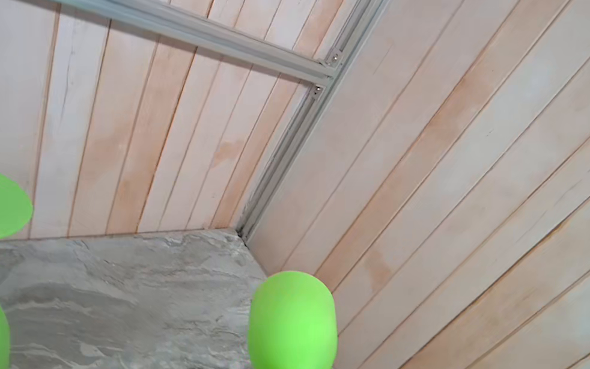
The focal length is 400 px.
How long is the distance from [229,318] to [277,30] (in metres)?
0.478

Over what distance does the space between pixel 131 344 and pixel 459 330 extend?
1.756ft

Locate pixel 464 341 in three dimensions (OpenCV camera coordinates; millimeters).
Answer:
(276, 247, 685)

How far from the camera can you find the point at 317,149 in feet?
2.903

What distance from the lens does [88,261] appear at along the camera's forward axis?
2.081ft

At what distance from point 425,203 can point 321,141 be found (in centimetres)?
24.8

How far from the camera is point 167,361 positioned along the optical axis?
56.8cm

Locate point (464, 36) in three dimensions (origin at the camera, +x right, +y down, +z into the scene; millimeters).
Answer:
(255, -207, 723)

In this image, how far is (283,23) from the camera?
2.420ft

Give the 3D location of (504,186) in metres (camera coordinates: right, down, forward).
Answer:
(0.310, 0.011, 0.673)

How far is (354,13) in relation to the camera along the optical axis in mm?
808

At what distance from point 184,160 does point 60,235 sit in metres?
0.259

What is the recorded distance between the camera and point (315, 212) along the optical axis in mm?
883

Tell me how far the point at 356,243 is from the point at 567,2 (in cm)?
44.4

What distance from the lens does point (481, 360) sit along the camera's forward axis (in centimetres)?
66.7

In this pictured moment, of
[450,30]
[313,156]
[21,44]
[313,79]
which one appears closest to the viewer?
[21,44]

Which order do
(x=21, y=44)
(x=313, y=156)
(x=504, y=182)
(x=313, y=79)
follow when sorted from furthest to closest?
(x=313, y=156) > (x=313, y=79) > (x=504, y=182) > (x=21, y=44)

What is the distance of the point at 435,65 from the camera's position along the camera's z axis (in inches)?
29.44

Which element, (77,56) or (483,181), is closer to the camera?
(77,56)

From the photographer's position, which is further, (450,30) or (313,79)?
(313,79)

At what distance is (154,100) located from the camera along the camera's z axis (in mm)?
661

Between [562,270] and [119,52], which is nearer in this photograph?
[119,52]

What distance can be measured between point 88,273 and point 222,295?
0.814 ft
